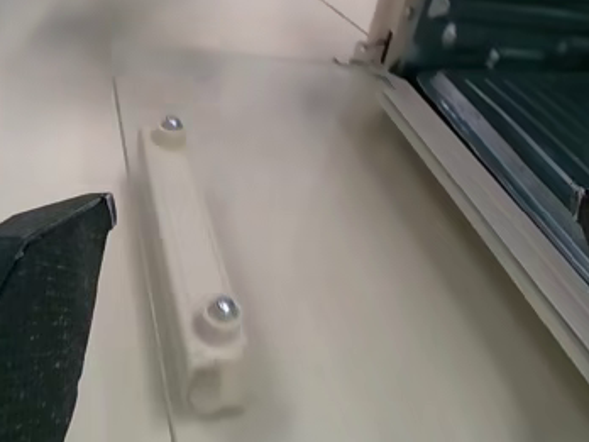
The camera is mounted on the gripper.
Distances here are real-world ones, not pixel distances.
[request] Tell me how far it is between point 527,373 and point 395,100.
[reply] 150 mm
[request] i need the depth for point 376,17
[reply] 354 mm
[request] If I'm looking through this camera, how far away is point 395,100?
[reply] 336 mm
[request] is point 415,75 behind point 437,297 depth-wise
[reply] Yes
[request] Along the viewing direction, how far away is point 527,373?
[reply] 248 mm
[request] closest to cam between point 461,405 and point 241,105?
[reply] Point 461,405
